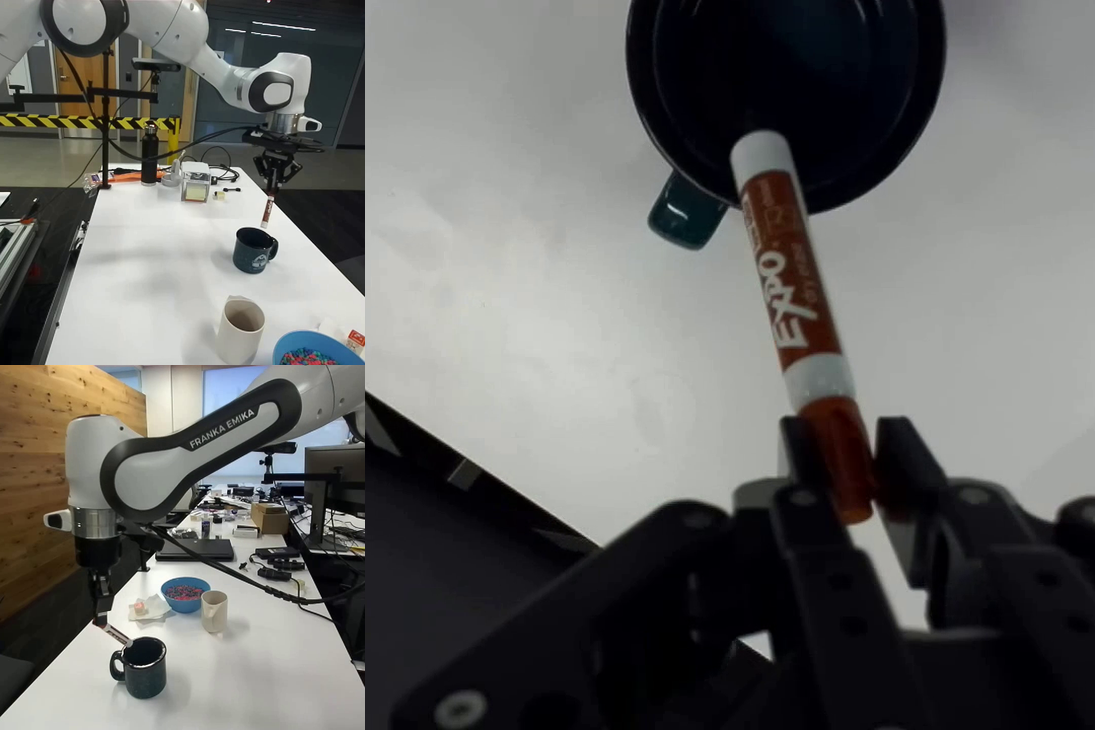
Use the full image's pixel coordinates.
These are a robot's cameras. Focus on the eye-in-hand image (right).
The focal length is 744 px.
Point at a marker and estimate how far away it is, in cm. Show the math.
Location: (791, 266)
Edges: (772, 336), (832, 320)
Size in the image = √((832 − 772)² + (336 − 320)²) = 62 px
True size ≈ 1.5 cm
Depth = focal length × true size ÷ size in the image = 744 × 1.5 ÷ 62 = 18.0 cm
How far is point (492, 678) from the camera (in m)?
0.087
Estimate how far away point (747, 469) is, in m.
0.416
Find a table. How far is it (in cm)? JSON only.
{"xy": [489, 334], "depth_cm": 38.7}
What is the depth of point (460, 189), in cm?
35.5
